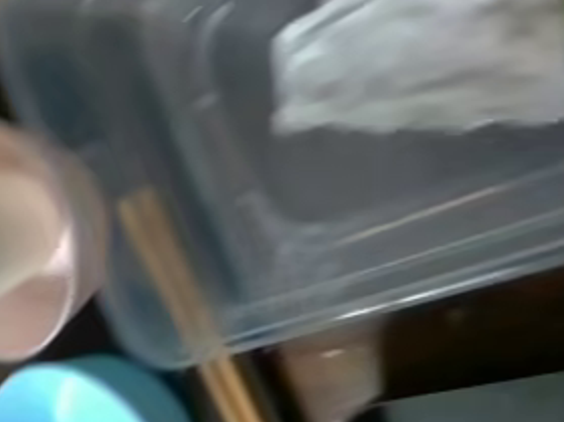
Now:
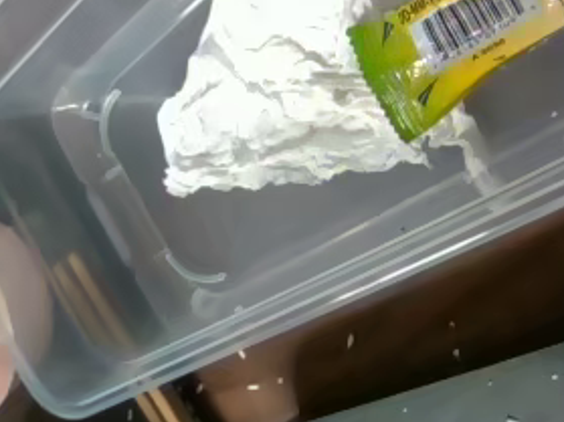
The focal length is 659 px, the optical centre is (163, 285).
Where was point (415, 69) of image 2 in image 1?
out of view
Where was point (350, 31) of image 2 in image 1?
out of view
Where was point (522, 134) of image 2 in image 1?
out of view
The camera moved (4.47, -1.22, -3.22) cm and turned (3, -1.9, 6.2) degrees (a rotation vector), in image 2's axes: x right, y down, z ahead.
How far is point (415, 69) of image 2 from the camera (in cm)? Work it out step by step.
Same point in image 1: out of view, so can't triangulate
Estimated depth: about 20.2 cm
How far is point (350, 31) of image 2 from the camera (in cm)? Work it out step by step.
Same point in image 1: out of view, so can't triangulate
Estimated depth: about 21.1 cm
